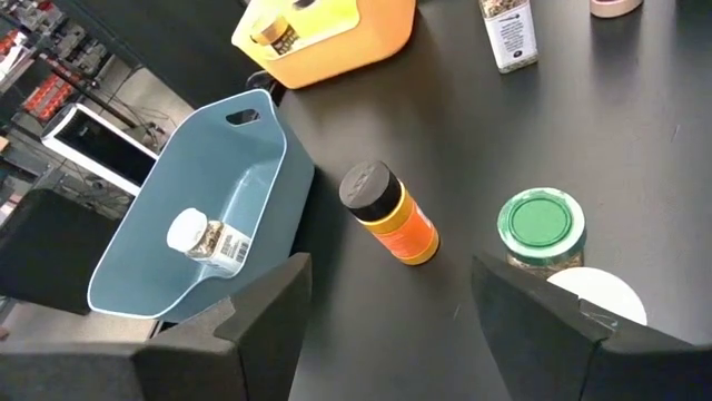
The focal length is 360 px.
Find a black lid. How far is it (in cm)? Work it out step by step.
Location: (369, 191)
Edges: (350, 170), (391, 211)
Size in the image = √((391 − 350)² + (211 − 170)²) = 58 px
True size ≈ 4.7 cm
Distance = focal length × true size / size in the image = 360 × 4.7 / 58 = 29.2 cm
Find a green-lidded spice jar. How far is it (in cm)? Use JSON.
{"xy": [540, 222], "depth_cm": 19.9}
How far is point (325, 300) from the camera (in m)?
0.379
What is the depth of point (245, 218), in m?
0.513
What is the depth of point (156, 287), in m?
0.444
